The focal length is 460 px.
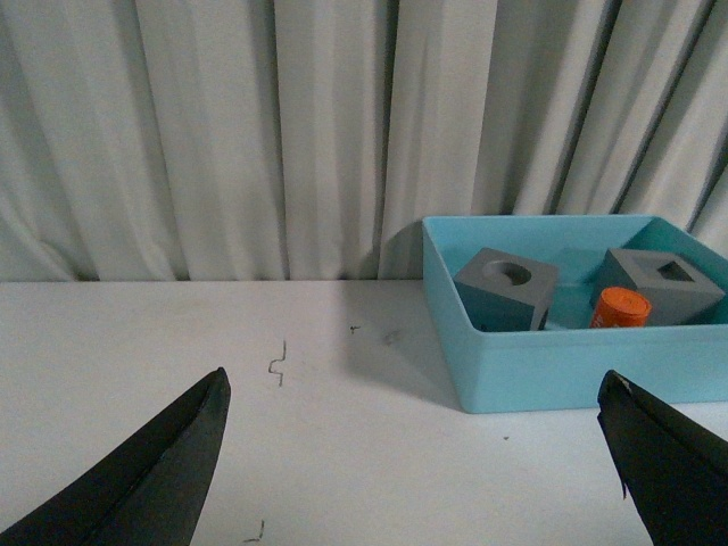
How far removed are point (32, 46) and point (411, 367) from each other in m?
0.497

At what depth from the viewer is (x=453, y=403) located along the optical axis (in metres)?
0.444

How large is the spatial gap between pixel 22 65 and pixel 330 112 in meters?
0.311

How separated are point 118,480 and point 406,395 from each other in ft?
1.326

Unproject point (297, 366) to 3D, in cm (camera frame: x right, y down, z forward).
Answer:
(-7.1, 9.3, 48.6)

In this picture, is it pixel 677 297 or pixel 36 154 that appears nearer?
pixel 677 297

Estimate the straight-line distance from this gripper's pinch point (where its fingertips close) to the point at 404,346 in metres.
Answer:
0.419

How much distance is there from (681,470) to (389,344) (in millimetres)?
445

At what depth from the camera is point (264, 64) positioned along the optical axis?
47.3 cm

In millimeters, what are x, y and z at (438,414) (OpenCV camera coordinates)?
(71, 129, 433)

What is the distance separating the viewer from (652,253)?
53.7 centimetres

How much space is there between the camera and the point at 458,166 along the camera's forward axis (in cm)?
53.6

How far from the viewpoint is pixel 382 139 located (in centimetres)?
52.0

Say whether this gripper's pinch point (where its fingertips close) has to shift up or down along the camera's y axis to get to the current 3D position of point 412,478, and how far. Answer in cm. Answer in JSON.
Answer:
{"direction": "down", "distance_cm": 14.3}

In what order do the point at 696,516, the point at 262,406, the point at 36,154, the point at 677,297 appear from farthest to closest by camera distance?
the point at 36,154, the point at 677,297, the point at 262,406, the point at 696,516

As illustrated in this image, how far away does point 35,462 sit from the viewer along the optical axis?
0.385 metres

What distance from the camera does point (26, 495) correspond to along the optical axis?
360 millimetres

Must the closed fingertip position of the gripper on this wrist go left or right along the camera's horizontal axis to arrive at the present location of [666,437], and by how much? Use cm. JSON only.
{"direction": "right", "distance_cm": 4.5}

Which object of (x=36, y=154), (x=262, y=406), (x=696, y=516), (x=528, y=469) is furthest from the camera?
(x=36, y=154)

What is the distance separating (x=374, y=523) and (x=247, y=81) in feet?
1.436

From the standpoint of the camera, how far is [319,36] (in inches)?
17.64

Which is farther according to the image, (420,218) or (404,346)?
(420,218)

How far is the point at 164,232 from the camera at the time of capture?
0.585 metres

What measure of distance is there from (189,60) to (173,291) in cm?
28.9

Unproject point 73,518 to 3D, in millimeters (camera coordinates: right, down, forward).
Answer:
(-39, 32, 61)

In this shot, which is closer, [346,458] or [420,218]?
[346,458]

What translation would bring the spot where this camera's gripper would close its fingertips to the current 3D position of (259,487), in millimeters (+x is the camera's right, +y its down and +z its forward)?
(-93, 147, 265)
